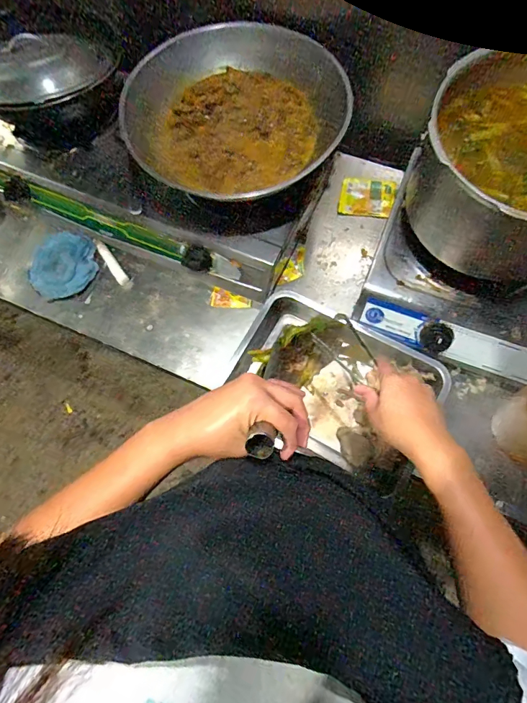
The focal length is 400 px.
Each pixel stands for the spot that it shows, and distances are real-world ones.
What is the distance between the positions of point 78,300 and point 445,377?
712 millimetres

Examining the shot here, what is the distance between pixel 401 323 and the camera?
2.260 feet

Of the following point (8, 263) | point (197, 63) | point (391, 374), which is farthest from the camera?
point (8, 263)

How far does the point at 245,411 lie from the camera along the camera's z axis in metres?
0.354

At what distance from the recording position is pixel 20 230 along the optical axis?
0.870 meters

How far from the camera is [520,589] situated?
0.322m

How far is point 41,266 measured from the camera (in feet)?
2.724

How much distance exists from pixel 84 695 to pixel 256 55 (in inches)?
36.23

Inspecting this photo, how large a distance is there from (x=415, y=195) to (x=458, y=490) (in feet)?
1.524

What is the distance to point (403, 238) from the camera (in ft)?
2.262

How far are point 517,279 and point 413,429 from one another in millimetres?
354

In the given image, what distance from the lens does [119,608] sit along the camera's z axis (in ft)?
0.707

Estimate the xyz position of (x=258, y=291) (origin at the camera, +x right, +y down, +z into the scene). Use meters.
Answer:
(-0.010, -0.111, 0.738)

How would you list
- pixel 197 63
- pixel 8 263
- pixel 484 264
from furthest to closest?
pixel 8 263 > pixel 197 63 > pixel 484 264

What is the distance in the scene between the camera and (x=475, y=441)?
0.690 metres

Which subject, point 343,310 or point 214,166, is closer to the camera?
point 214,166

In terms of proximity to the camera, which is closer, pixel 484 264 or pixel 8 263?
pixel 484 264

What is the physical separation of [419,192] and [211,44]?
48.1 centimetres

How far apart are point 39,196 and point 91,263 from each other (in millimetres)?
159

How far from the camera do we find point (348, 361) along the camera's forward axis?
0.732m

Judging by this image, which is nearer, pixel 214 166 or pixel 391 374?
pixel 391 374

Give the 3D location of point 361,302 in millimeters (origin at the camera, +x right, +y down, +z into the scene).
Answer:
(170, -86, 697)

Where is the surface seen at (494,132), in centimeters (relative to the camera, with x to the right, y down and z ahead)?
(32.8, -31.0, 56.6)
